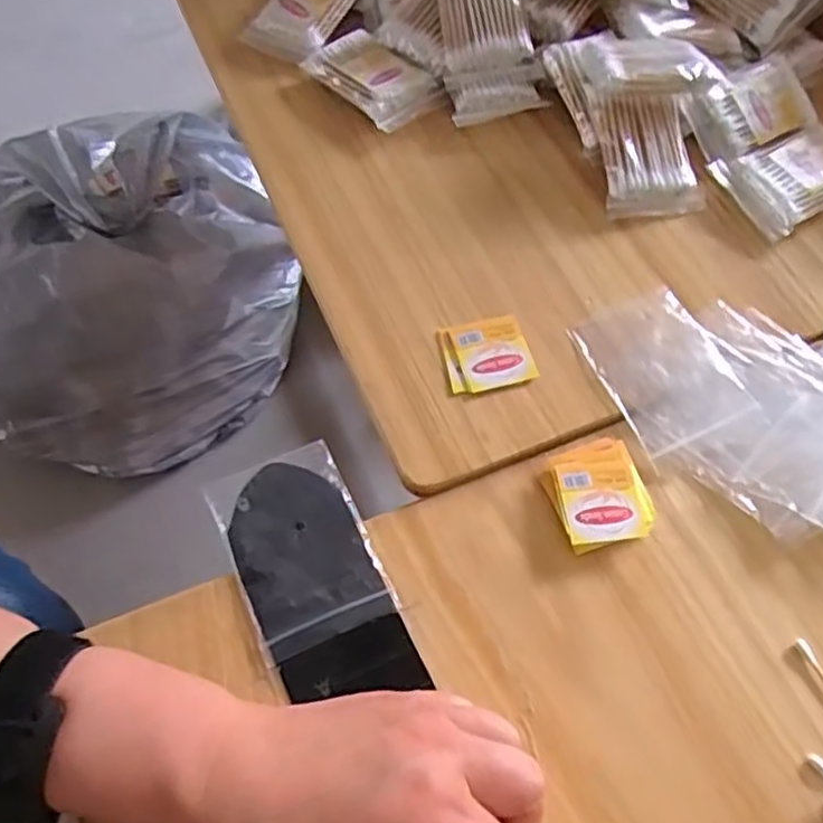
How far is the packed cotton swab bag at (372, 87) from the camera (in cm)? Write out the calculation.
Opposite edges: (329, 43), (422, 115)
True span ≈ 8.1 cm
Apparent span = √((422 − 329)² + (115 − 43)²) = 118 px
Focal length ≈ 730 px
Depth = focal length × true span ÷ apparent span = 730 × 8.1 ÷ 118 = 50.1 cm
